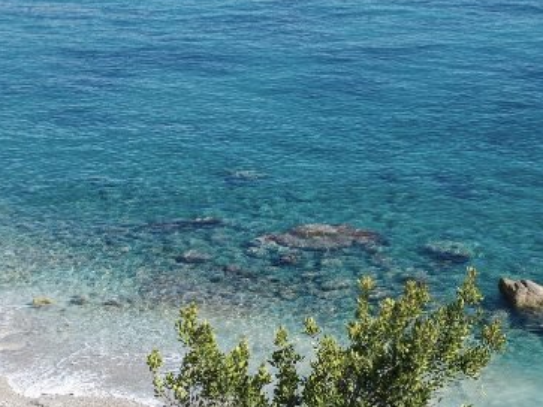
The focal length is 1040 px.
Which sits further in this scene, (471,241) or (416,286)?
(471,241)

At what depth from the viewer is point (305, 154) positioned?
52740 millimetres

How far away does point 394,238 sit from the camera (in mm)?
42081

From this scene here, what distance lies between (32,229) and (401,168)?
17.6 meters

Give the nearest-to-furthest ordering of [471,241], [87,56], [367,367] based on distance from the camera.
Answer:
1. [367,367]
2. [471,241]
3. [87,56]

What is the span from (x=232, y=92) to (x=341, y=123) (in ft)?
31.3

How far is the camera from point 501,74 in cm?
6596

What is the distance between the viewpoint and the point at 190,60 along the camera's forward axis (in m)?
72.5

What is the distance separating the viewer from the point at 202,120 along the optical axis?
59.4 meters

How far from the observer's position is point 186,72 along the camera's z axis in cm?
6957

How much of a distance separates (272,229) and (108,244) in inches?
266

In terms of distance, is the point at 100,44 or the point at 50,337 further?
the point at 100,44

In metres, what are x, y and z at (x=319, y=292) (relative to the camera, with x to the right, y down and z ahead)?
(1.75, 3.25, 37.75)

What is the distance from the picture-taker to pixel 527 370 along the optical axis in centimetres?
3246

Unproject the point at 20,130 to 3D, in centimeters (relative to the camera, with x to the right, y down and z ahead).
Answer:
(-1371, -393, 5871)

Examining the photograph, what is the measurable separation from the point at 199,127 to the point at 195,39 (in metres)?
22.7

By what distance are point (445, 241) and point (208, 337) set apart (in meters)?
28.5

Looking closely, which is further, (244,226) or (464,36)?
(464,36)

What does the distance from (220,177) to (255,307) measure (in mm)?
14157

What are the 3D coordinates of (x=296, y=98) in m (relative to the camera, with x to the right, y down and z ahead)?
(1.56, -6.30, 62.64)

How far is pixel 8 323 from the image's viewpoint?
36.8 meters

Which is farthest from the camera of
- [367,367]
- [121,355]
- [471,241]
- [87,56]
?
[87,56]

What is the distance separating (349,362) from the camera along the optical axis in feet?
44.8
